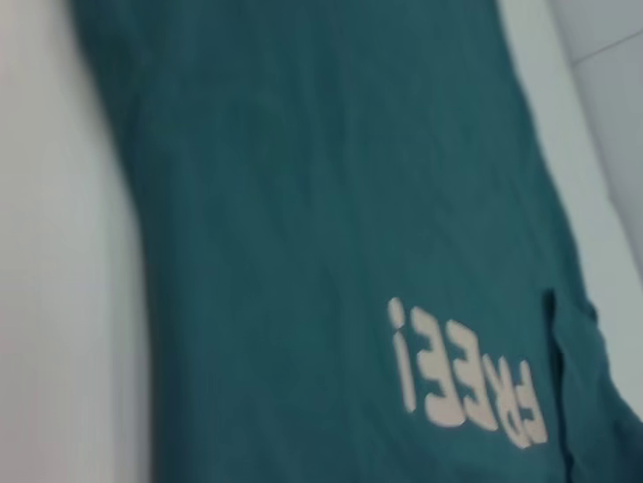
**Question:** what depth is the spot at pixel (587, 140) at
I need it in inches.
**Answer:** 38.5

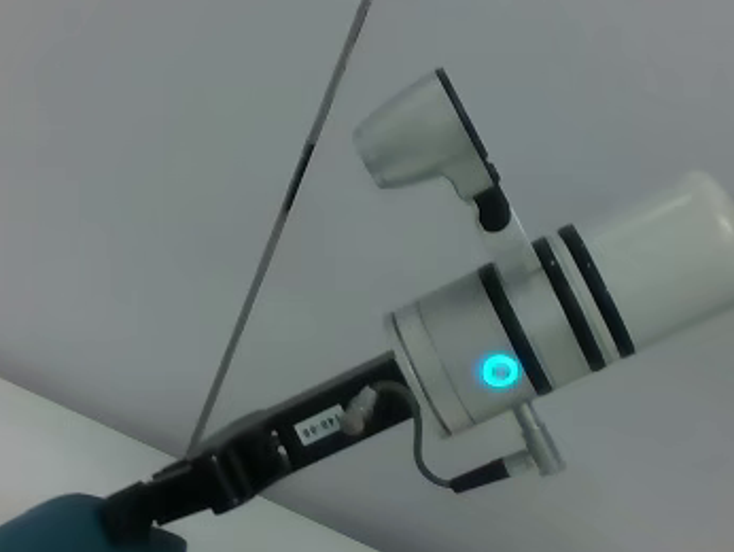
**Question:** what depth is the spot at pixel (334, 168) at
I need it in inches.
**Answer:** 29.1

